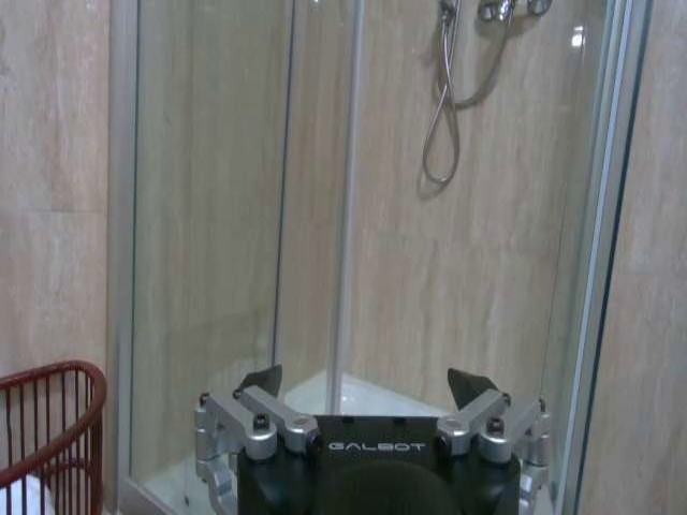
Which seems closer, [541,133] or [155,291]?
[155,291]

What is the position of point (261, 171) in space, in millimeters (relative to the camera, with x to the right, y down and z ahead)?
(-205, -153, 801)

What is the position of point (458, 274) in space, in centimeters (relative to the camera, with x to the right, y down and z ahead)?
(37.1, 3.6, 120.9)

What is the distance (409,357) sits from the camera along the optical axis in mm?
1293

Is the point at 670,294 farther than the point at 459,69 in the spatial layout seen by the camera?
No

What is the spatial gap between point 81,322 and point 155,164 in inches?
10.32

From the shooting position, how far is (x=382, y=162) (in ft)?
4.333

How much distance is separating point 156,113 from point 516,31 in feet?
3.504

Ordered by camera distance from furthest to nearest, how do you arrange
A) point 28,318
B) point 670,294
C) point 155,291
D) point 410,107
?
1. point 410,107
2. point 670,294
3. point 155,291
4. point 28,318

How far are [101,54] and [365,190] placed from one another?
89.1 cm

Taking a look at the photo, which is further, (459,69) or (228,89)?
(459,69)

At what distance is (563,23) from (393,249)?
74.8cm

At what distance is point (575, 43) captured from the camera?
3.470ft

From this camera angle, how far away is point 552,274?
109.1 cm

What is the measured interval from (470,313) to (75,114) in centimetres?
111.3

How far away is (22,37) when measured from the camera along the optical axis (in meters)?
0.528

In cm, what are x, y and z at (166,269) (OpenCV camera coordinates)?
(-40.3, 1.6, 76.3)

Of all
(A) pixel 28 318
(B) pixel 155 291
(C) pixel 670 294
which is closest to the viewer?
(A) pixel 28 318

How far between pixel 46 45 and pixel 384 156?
0.978 m

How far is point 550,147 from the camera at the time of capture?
3.568ft

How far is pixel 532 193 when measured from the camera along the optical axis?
3.639ft

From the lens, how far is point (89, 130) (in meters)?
0.617

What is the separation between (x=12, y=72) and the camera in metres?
0.523
